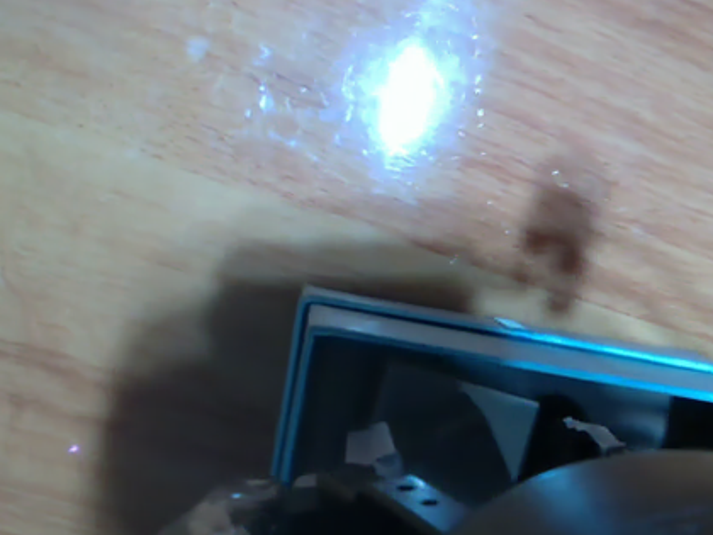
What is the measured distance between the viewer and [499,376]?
23.7 cm

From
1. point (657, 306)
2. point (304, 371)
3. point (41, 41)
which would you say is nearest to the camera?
point (304, 371)

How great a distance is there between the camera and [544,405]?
0.236 meters

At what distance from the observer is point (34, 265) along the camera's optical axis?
0.289 m

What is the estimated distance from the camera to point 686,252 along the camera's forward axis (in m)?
0.298

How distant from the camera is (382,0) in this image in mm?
283

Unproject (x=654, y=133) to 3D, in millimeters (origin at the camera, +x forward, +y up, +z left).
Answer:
(292, 50, -112)

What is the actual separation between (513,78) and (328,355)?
0.128 meters

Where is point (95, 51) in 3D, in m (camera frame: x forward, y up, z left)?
(0.281, 0.079, 0.096)

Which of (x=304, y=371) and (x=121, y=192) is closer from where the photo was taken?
(x=304, y=371)

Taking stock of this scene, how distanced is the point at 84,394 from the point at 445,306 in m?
0.144

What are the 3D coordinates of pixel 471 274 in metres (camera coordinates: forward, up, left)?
(0.296, -0.003, -0.044)

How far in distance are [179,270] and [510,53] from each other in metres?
0.148

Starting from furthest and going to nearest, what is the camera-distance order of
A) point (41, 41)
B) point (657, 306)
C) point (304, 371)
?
point (657, 306), point (41, 41), point (304, 371)

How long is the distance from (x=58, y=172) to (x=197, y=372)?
0.301 feet

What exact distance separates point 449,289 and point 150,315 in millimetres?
115

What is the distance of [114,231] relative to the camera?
0.948 feet

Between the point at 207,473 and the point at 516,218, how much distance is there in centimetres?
15.6

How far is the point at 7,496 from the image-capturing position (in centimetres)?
29.9

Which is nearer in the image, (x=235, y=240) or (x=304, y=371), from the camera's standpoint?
(x=304, y=371)

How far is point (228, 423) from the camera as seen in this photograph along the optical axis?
0.299 metres

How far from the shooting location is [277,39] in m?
0.283
